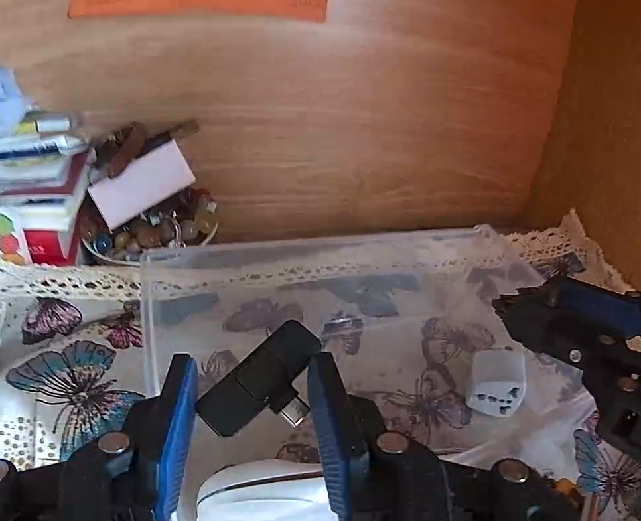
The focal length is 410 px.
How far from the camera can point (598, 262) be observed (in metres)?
0.38

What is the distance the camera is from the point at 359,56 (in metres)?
0.33

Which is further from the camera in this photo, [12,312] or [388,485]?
[12,312]

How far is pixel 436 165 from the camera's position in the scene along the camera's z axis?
1.389ft

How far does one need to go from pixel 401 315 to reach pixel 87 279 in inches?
9.25

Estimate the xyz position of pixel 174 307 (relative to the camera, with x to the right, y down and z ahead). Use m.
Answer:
(-0.104, 0.034, 0.277)

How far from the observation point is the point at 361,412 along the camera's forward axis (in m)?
0.09

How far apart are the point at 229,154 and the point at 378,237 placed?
5.87 inches

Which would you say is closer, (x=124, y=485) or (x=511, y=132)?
(x=124, y=485)

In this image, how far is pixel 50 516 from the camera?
55 mm

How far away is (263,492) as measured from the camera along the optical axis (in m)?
0.15

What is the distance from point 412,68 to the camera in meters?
0.35

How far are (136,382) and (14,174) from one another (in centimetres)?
14.5

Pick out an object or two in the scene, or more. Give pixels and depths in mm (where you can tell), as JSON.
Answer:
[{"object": "white die", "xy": [495, 390], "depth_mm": 233}, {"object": "small black USB-C adapter", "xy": [258, 385], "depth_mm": 116}, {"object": "clear plastic bin", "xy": [321, 259]}]

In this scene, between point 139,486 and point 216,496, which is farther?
point 216,496

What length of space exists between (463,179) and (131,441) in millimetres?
446

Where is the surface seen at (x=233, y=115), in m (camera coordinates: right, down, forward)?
(-0.071, -0.123, 0.324)

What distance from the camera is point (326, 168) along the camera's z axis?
0.38 m
